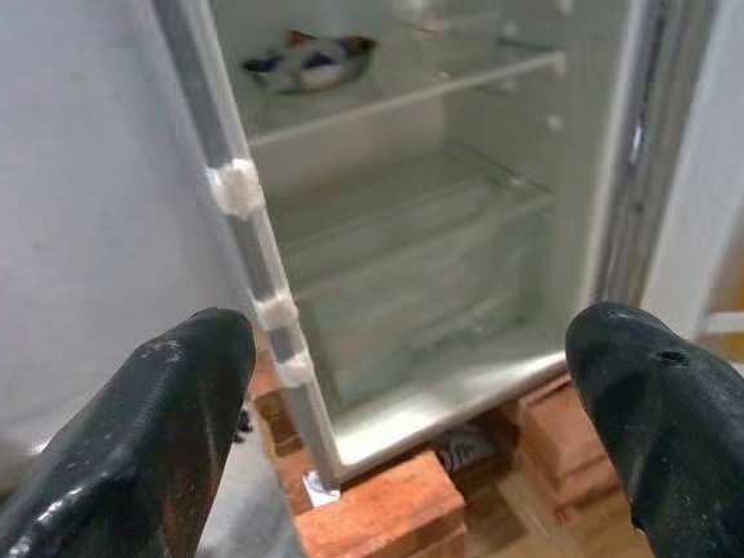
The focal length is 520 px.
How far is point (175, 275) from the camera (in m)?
0.892
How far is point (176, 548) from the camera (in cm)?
6.8
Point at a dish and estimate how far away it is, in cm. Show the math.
Position in the image: (307, 58)
Opposite edges: (242, 66), (370, 56)
Span in pixels = sqrt((370 - 242)**2 + (66 - 56)**2) = 128 px
Physical span ~ 14.1 cm
Depth = focal length * physical span / span in pixels = 520 * 14.1 / 128 = 57.3 cm
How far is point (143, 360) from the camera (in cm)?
7.2
